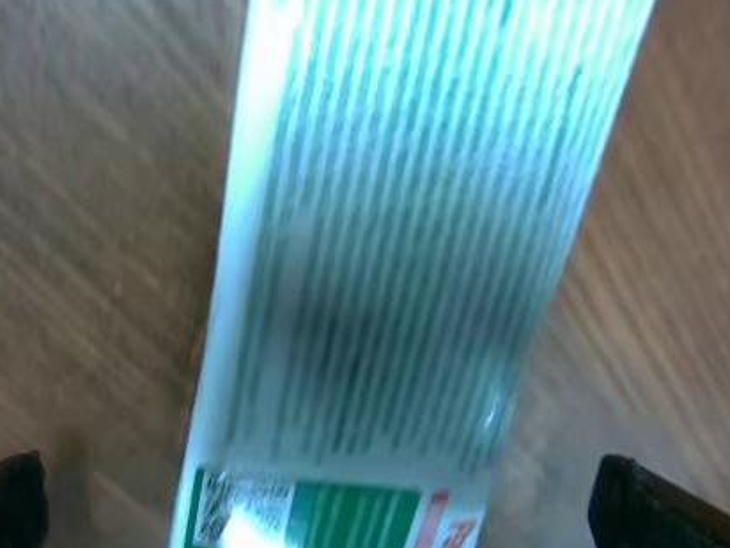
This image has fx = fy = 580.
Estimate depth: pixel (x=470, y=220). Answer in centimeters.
approximately 7.7 cm

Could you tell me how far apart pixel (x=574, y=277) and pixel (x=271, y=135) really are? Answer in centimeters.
approximately 7.2 cm

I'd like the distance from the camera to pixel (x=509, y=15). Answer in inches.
approximately 2.9 in

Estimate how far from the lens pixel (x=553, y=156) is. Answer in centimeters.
approximately 7.7 cm

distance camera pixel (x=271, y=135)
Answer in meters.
approximately 0.070 m

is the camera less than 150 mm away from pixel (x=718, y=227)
yes

